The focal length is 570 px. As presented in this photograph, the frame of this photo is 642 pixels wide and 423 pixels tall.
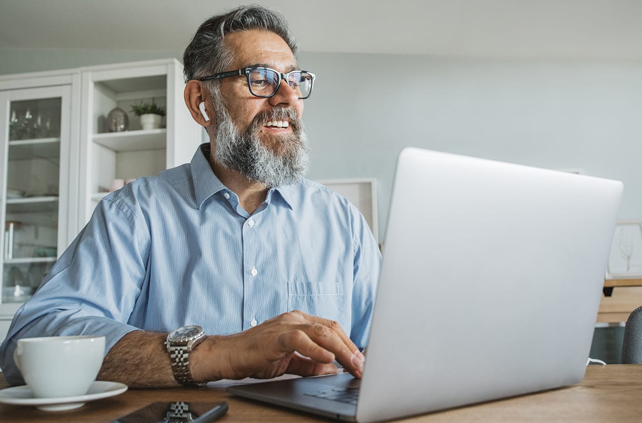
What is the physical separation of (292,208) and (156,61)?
214cm

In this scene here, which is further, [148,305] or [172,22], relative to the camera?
[172,22]

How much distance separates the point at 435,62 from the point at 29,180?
248 centimetres

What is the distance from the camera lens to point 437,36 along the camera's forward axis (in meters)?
3.03

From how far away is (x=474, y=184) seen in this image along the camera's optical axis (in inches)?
21.5

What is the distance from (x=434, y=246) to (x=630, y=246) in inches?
115

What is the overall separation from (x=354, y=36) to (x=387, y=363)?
282 centimetres

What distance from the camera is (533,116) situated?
3.14 meters

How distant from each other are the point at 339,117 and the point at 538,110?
111 cm

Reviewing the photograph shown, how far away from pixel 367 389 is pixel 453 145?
2.81 meters

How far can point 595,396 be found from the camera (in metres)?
0.67

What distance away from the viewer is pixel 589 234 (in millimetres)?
673

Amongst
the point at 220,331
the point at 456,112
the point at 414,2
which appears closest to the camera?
the point at 220,331

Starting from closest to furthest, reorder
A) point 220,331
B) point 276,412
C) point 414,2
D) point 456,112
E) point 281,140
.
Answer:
1. point 276,412
2. point 220,331
3. point 281,140
4. point 414,2
5. point 456,112

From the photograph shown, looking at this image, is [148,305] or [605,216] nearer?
[605,216]

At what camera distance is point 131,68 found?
3201 millimetres

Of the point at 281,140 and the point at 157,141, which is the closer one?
the point at 281,140

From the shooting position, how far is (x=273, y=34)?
1482 millimetres

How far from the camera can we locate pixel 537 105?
314 cm

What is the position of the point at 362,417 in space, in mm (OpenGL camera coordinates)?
(37, -182, -501)

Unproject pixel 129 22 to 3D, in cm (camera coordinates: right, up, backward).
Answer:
(-107, 105, -315)

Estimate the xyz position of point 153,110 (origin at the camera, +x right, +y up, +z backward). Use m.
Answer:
(-0.95, 0.57, -3.20)

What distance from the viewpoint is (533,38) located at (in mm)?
2922
